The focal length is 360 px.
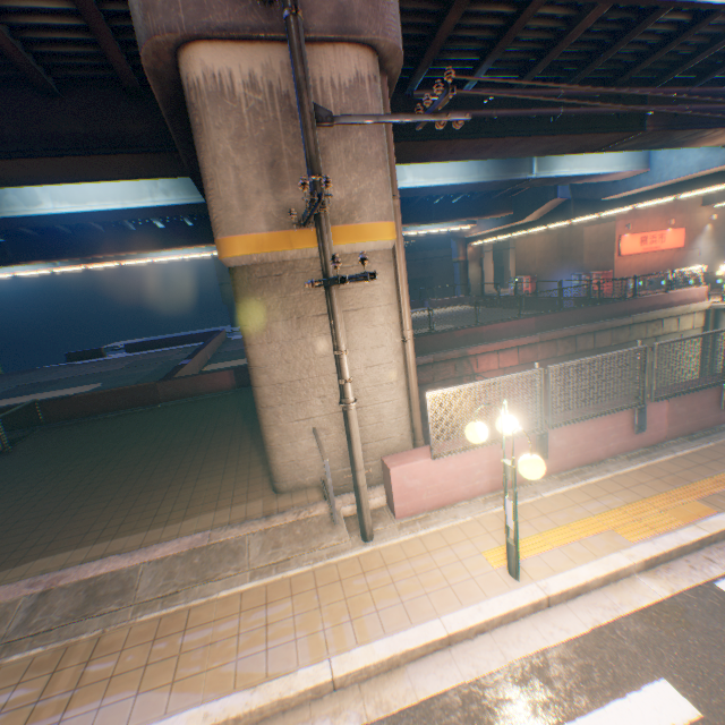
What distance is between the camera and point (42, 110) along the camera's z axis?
8.39m

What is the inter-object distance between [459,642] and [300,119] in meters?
6.64

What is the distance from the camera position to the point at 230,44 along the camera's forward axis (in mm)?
5598

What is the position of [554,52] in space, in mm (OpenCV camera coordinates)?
(5015, -8093, 9469)

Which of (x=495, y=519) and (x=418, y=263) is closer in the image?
(x=495, y=519)

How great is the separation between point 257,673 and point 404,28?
40.0 feet

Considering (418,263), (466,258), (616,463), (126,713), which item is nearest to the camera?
(126,713)

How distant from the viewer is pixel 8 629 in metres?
4.96

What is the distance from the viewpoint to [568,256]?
109 ft

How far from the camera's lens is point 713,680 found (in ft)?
11.9

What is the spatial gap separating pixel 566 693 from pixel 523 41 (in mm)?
13245

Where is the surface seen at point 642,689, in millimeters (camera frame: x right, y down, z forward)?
(2813, 3279, 3637)

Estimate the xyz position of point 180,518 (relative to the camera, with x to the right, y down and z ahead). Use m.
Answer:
(-3.45, 2.95, 6.88)

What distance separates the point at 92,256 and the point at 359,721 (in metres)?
28.9

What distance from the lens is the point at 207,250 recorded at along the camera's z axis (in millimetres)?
29562

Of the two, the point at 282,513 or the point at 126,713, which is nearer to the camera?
the point at 126,713

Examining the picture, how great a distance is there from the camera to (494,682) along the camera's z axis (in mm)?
3863

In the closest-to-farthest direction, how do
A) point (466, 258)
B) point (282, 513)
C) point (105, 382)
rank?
point (282, 513)
point (105, 382)
point (466, 258)

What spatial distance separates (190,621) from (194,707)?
1.17 m

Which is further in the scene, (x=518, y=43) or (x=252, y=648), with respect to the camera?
(x=518, y=43)

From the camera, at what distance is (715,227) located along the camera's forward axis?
3131 cm

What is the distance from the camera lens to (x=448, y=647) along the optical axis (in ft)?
14.0

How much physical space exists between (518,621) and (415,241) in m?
50.7
